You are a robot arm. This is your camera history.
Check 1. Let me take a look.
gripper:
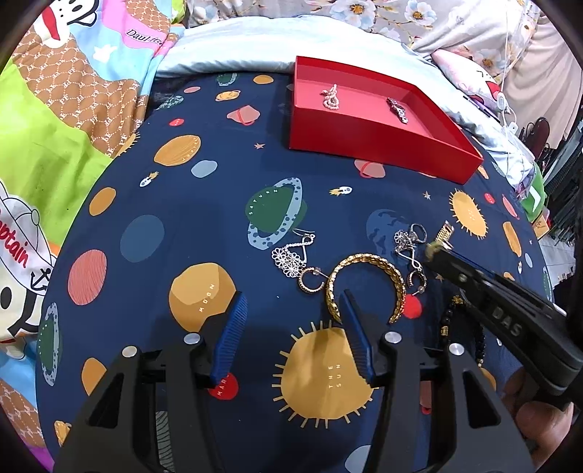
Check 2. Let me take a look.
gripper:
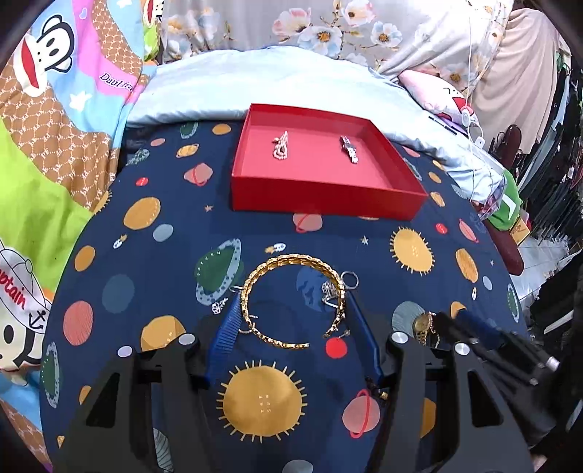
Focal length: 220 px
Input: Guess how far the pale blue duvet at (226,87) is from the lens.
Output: 44.3 centimeters
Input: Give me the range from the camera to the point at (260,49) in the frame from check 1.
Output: 33.7 centimeters
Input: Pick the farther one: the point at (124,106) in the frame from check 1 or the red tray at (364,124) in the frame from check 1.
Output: The point at (124,106) in the frame from check 1
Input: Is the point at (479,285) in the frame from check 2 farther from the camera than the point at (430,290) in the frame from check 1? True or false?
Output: True
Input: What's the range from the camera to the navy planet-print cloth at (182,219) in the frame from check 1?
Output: 15.8 centimeters
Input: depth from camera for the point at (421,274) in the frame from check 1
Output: 15.6 centimeters
